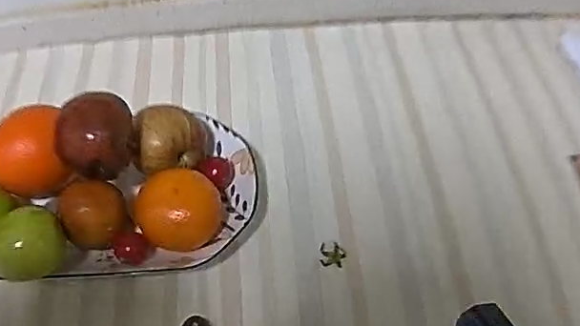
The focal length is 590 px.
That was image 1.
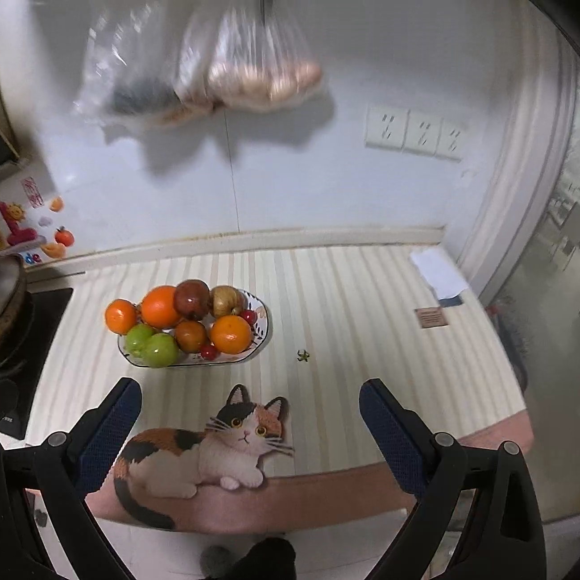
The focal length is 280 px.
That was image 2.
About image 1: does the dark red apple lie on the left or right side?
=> left
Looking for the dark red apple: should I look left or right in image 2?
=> left
